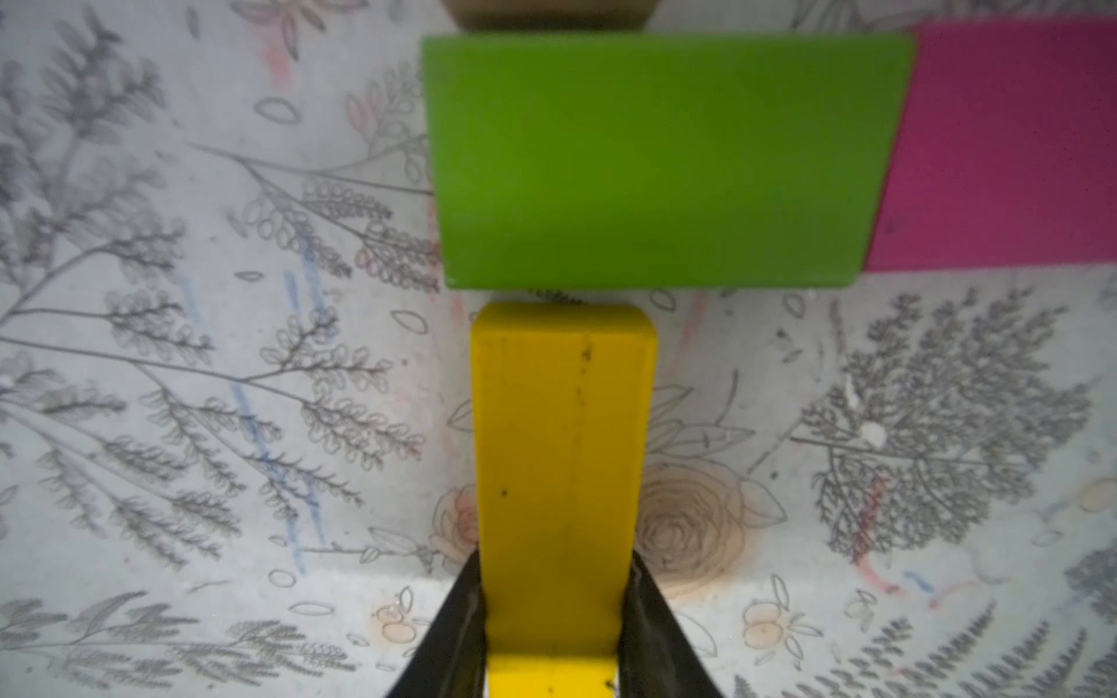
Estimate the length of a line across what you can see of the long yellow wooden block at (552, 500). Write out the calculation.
Real span: about 2.9 cm
Edges: (478, 500), (637, 500)
Span in pixels = 637 - 478 = 159 px
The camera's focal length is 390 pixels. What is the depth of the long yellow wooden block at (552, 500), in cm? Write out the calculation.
Distance = focal length * real span / span in pixels = 390 * 2.9 / 159 = 7.1 cm
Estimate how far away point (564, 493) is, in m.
0.070
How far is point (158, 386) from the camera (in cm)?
8.0
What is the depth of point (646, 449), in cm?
8.5
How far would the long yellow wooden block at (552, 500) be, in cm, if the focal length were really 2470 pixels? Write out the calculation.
Distance = focal length * real span / span in pixels = 2470 * 2.9 / 159 = 45.1 cm
